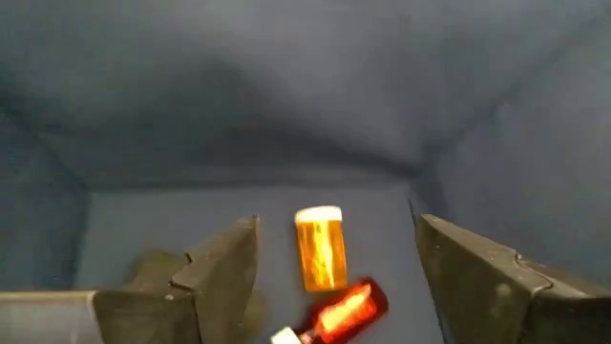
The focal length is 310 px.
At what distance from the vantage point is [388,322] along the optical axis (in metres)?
0.287

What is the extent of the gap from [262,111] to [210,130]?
0.043 m

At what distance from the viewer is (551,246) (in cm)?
22.8

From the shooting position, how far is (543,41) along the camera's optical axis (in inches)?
8.19

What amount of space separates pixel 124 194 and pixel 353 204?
0.221 meters

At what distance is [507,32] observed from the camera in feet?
0.673

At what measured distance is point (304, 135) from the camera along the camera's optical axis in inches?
10.36

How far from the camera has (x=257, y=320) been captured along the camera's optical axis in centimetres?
26.2

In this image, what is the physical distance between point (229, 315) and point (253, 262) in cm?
2.1

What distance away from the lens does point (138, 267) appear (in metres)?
0.253

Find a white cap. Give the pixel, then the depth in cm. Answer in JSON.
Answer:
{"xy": [319, 214], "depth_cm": 30.1}

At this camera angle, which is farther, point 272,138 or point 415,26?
point 272,138

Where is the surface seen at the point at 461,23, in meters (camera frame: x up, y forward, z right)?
(0.096, 0.196, 0.099)

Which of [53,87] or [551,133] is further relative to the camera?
[551,133]

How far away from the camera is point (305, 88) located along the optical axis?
220 mm

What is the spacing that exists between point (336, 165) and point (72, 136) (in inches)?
8.63

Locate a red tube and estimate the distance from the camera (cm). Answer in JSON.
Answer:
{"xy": [346, 309], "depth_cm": 27.2}

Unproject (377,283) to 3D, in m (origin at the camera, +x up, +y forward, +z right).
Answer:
(-0.105, 0.295, 0.068)

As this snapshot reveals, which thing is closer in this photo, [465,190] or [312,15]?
[312,15]
